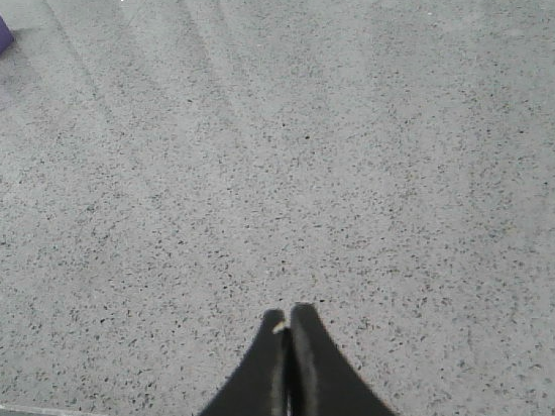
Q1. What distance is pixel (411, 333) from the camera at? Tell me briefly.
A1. It's 25.4 cm away.

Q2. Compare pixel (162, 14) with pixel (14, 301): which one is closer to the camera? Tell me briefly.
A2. Pixel (14, 301) is closest.

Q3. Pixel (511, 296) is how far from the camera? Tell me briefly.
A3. Looks like 25.7 cm.

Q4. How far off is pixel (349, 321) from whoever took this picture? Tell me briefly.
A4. About 26.6 cm from the camera.

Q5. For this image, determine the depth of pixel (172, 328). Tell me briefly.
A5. The depth is 28.5 cm.

